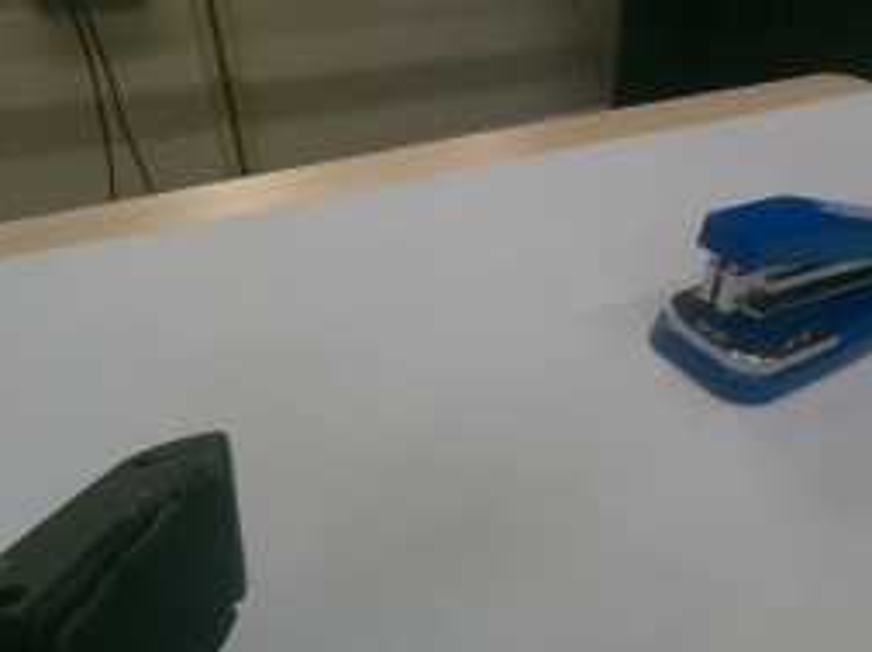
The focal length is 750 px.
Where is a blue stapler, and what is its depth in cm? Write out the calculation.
Pixel: (822, 284)
Edge pixels: (752, 206), (826, 369)
Size in the image = √((826 − 752)² + (369 − 206)²) = 179 px
Real size ≈ 6.6 cm
Depth = focal length × real size / size in the image = 750 × 6.6 / 179 = 27.7 cm
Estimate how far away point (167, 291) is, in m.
0.32
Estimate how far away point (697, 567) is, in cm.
20.9
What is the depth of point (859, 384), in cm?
27.6
